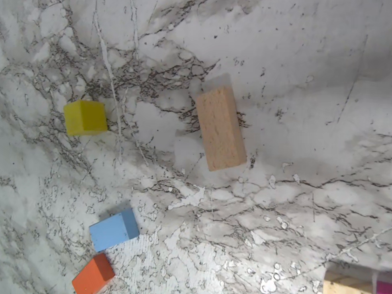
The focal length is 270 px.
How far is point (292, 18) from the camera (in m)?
0.193
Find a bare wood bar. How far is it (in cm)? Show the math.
Pixel: (220, 129)
Edges: (201, 132), (238, 124)
Apparent span = sqrt((238 - 201)^2 + (132 - 124)^2) = 38 px
True span: about 3.1 cm
Distance = focal length * true span / apparent span = 270 * 3.1 / 38 = 22.0 cm
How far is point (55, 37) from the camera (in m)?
0.335
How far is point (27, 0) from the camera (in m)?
0.359
